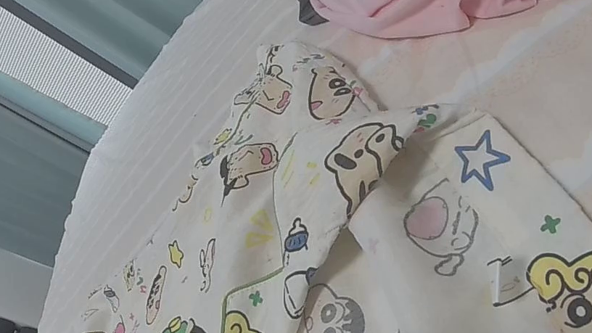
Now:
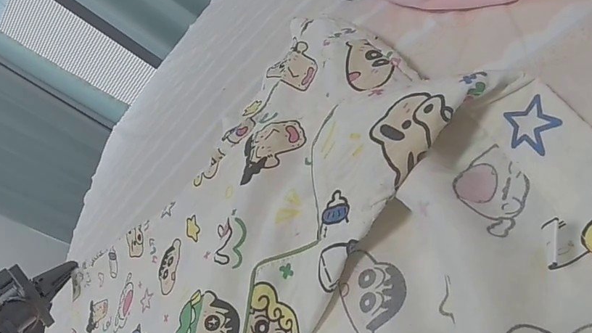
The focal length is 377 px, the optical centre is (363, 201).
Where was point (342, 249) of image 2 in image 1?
[302, 276]
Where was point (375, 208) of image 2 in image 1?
[329, 236]
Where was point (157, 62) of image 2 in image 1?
[132, 82]
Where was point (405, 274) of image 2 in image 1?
[364, 308]
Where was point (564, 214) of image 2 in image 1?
[510, 250]
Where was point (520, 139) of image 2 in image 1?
[469, 174]
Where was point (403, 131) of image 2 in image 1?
[355, 160]
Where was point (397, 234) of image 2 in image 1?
[353, 268]
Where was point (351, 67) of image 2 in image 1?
[314, 95]
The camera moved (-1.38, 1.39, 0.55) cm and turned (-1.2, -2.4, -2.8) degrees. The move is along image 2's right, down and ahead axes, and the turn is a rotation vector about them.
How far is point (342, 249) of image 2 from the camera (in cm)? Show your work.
Same point in image 1: (302, 276)
Lens distortion: small
Without the rotation = (302, 276) rotated by (1.2, 2.4, 2.8) degrees = (315, 265)
Disparity in x = 315 - 342 = -27 px
Pixels from centre = 315 - 363 = -48 px
Depth = (focal length * move right - pixels from centre * move ahead) / disparity = (377 * (-1.38) - (-48) * 0.55) / (-27) = (-520.26 - (-26.4)) / (-27) = -493.86 / (-27) = 18.3 cm
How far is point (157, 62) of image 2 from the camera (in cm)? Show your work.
Same point in image 1: (132, 82)
Lens distortion: too large to triangulate
Estimated depth ≈ 151.2 cm
